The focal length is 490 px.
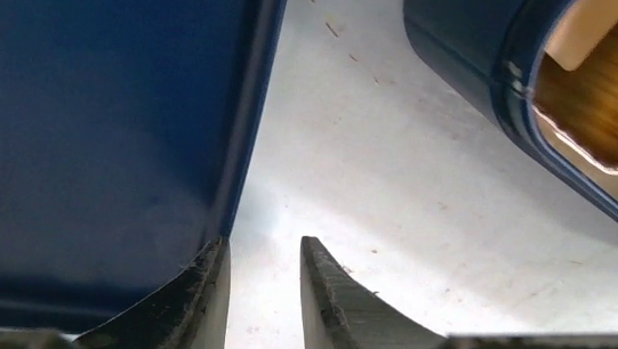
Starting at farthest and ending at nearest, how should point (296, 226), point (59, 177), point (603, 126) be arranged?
point (296, 226) → point (59, 177) → point (603, 126)

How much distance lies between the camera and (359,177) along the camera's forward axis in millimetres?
161

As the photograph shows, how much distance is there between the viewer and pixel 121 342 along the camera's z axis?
0.07 metres

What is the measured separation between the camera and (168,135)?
142mm

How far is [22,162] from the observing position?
139 mm

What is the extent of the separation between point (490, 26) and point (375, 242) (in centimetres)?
9.8

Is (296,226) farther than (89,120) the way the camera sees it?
Yes

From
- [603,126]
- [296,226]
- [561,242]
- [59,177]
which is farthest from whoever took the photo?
[561,242]

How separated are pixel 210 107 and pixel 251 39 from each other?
2.3 cm

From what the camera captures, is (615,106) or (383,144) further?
(383,144)

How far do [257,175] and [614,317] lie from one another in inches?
6.63

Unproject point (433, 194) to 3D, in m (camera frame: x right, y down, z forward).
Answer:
(0.041, 0.007, 0.168)

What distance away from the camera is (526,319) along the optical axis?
0.21m

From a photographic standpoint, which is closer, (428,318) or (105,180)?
(105,180)

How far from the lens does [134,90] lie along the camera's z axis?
0.438 ft

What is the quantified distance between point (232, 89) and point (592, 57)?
0.09m

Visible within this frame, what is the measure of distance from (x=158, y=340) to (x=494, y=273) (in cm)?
15.2

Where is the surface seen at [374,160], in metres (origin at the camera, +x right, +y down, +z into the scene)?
(0.020, -0.004, 0.158)

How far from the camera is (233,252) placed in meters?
0.17

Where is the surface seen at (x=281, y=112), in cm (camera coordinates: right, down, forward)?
(-0.8, -1.8, 14.5)

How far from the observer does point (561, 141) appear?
0.317ft

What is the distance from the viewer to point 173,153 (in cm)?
14.5

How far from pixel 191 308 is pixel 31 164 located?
8.5cm
